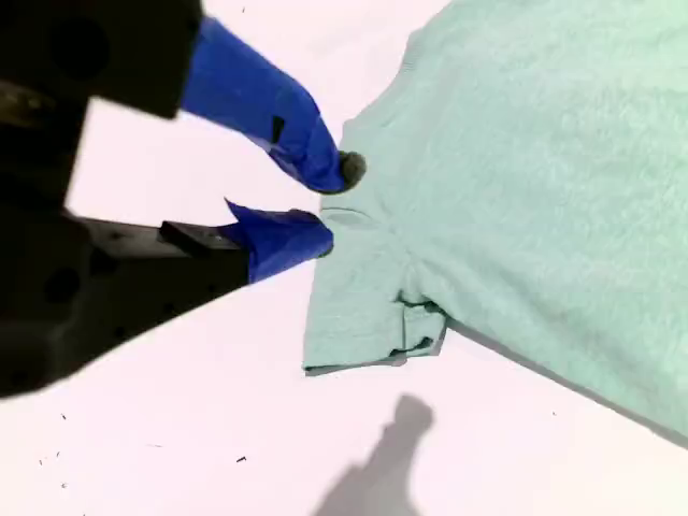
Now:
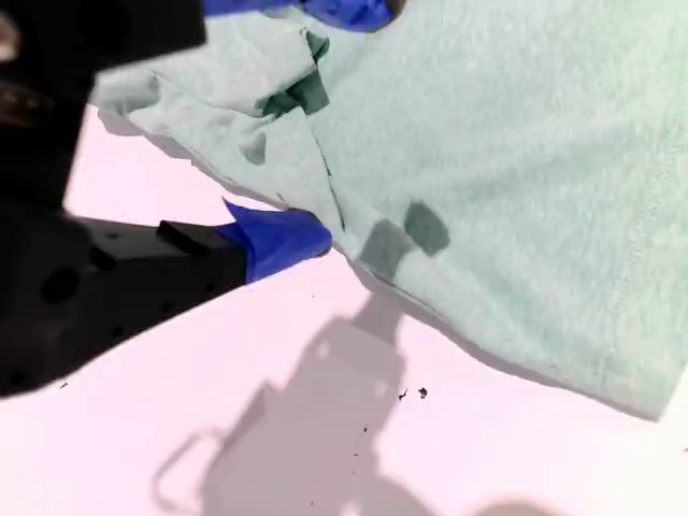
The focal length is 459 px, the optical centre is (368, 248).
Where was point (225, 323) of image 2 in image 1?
[441, 414]
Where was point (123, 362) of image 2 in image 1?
[314, 438]
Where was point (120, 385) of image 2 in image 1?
[311, 465]
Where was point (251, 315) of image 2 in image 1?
[476, 410]
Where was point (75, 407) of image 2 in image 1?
[256, 482]
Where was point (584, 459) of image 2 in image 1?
out of view
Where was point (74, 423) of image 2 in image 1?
[254, 500]
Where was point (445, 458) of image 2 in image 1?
out of view
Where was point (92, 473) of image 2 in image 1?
out of view
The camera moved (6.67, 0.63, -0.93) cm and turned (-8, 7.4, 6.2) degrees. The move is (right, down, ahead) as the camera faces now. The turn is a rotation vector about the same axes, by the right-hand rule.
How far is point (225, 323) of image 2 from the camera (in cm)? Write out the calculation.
Same point in image 1: (441, 414)
Lens distortion: too large to triangulate
Estimated depth: about 18.5 cm
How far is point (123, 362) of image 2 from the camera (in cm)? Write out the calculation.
Same point in image 1: (314, 438)
Lens distortion: too large to triangulate
Estimated depth: about 20.1 cm
